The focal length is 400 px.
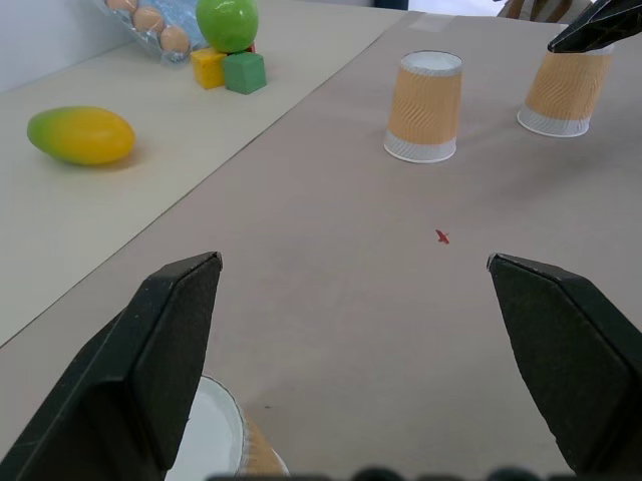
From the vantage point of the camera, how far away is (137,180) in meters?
0.37

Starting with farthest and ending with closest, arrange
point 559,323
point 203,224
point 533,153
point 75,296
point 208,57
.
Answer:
point 208,57 > point 533,153 > point 203,224 > point 75,296 > point 559,323

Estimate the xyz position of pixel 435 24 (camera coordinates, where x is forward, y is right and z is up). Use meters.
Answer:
(0.707, 0.206, 0.391)

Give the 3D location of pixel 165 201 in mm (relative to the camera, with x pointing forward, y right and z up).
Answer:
(345, -136, 35)

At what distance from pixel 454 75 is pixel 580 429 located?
0.33 metres

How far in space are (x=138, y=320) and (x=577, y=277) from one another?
8.0 cm

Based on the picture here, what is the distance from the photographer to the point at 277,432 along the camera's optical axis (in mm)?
199

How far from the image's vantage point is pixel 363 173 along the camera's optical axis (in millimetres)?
365

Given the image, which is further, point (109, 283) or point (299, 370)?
point (109, 283)

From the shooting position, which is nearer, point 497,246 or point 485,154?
point 497,246

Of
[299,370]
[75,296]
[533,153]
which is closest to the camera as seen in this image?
[299,370]

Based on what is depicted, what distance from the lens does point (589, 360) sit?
0.215ft

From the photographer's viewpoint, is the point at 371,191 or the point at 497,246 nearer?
the point at 497,246

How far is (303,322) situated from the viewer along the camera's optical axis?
248mm

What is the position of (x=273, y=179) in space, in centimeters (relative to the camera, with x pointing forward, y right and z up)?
(36.4, -4.3, 5.7)

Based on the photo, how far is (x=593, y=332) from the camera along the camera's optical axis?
64 millimetres

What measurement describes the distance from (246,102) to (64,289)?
0.31 metres

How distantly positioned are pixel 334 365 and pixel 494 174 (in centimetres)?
23.6

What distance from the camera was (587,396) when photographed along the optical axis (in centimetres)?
6.6

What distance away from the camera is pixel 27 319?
10.12 inches

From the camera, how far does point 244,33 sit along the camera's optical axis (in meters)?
0.49

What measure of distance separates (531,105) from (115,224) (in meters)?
0.42

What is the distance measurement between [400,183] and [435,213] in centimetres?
4.8
